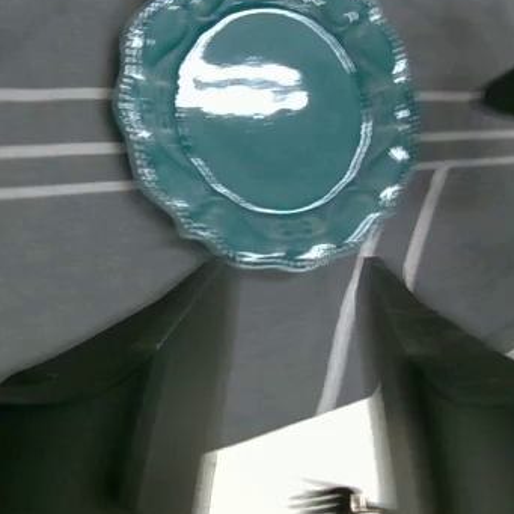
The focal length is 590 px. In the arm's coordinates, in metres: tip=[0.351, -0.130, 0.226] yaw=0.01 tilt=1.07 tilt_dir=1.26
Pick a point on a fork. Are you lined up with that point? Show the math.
Fork: pixel (327, 502)
Spot straight below the gripper: (120, 264)
Gap right in the image ≈ 0.141 m
Gap up in the image ≈ -0.161 m
Image right, in the arm's axes = (cos(yaw), sin(yaw)) = (cos(0.01), sin(0.01)) = (1.000, 0.010)
Image up, in the arm's axes = (-sin(yaw), cos(yaw)) = (-0.010, 1.000)
Move = gap right × image right + gap up × image up = 0.141 × (1.000, 0.010) + (-0.161) × (-0.010, 1.000) = (0.143, -0.160) m
Goal = tip + move = (0.351, -0.130) + (0.143, -0.160) = (0.494, -0.290) m
Length of the move = √(0.143² + (-0.160)²) = 0.215 m
Lined up (within 0.02 m)? 0.215 ≥ 0.02, so no
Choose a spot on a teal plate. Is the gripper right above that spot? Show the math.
Teal plate: pixel (267, 103)
Spot straight below the gripper: (120, 264)
Gap right in the image ≈ 0.088 m
Gap up in the image ≈ 0.101 m
Image right, in the arm's axes = (cos(yaw), sin(yaw)) = (cos(0.01), sin(0.01)) = (1.000, 0.010)
Image up, in the arm's axes = (-sin(yaw), cos(yaw)) = (-0.010, 1.000)
Move = gap right × image right + gap up × image up = 0.088 × (1.000, 0.010) + 0.101 × (-0.010, 1.000) = (0.087, 0.102) m
Goal = tip + move = (0.351, -0.130) + (0.087, 0.102) = (0.438, -0.028) m
Length of the move = √(0.087² + 0.102²) = 0.134 m
Lined up (within 0.02 m)? 0.134 ≥ 0.02, so no
